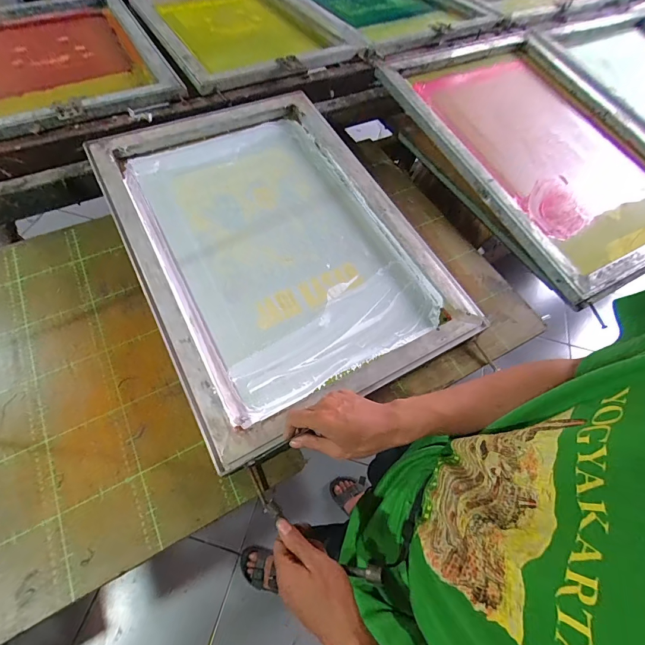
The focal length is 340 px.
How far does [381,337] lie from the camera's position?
0.587 m

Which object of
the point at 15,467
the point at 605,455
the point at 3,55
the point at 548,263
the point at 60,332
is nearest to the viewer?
the point at 605,455

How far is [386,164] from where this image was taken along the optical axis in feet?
2.794

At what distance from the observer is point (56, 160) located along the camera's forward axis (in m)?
0.804

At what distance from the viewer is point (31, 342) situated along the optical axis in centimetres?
56.5

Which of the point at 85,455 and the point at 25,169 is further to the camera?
the point at 25,169

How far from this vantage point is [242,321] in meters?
0.576

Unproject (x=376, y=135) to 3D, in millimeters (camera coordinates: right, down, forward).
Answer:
(160, -550, 1014)

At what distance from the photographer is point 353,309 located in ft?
1.982

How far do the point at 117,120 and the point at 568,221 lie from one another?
1063 mm

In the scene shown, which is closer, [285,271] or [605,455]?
[605,455]

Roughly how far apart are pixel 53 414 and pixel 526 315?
799mm

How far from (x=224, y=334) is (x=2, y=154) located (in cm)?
69.0

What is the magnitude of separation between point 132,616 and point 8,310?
1146 mm

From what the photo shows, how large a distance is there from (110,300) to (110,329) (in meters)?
0.058

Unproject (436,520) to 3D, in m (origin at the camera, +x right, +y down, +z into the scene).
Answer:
(0.122, 0.212, 0.368)

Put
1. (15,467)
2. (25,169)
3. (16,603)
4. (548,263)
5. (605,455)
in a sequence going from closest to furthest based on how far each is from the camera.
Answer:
(605,455) < (16,603) < (15,467) < (548,263) < (25,169)

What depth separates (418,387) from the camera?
0.556 meters

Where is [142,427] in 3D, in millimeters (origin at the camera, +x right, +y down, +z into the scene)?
(-261, 152, 499)

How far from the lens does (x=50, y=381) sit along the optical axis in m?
0.534

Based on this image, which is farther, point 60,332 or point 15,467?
point 60,332

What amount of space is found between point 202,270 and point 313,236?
220 millimetres

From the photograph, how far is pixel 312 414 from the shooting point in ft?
1.404
